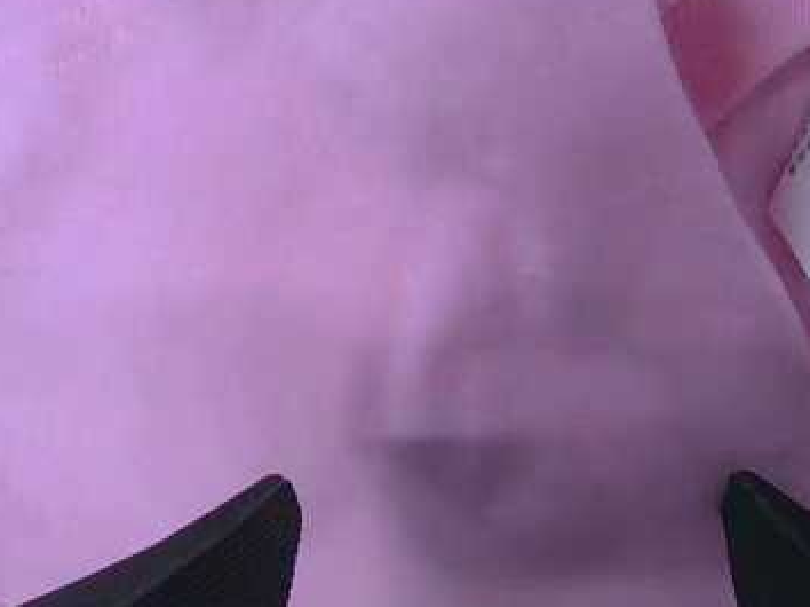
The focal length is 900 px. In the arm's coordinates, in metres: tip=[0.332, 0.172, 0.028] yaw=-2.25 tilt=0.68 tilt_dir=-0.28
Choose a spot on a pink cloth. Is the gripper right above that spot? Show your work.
Pink cloth: pixel (339, 156)
Spot straight below the gripper: (518, 481)
Error right in the picture ≈ -0.032 m
Error up in the picture ≈ 0.054 m
Picture right, in the arm's axes = (cos(yaw), sin(yaw)) = (cos(-2.25), sin(-2.25)) = (-0.628, -0.778)
Picture up, in the arm's axes = (-sin(yaw), cos(yaw)) = (0.778, -0.628)
Move = error right * picture right + error up * picture up = -0.032 * (-0.628, -0.778) + 0.054 * (0.778, -0.628) = (0.062, -0.009) m
New position = tip + move = (0.332, 0.172) + (0.062, -0.009) = (0.394, 0.163) m
Distance to move = sqrt(0.062^2 + (-0.009)^2) = 0.063 m
Lined up (within 0.02 m)? 0.063 >= 0.02, so no
